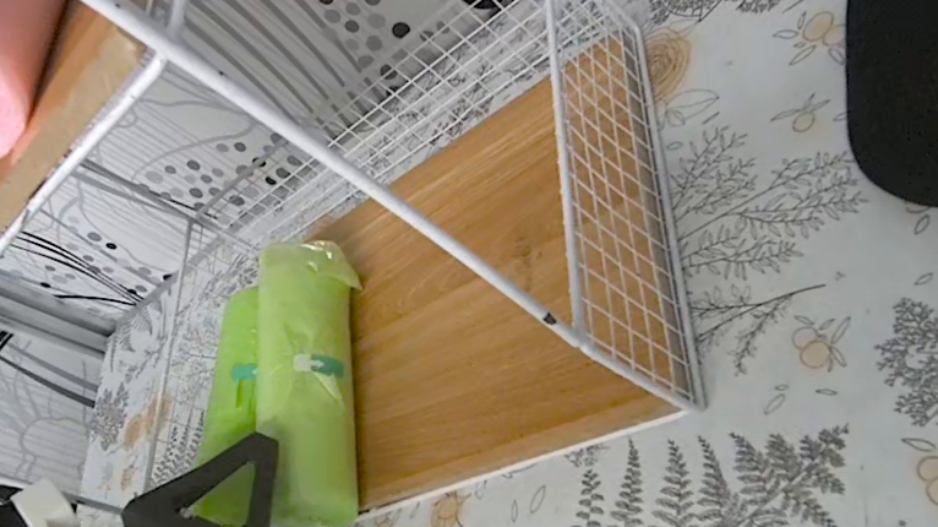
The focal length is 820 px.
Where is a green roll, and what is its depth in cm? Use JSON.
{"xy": [305, 271], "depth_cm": 48.7}
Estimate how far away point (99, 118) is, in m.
0.203
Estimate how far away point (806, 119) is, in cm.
33.5
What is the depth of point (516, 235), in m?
0.421
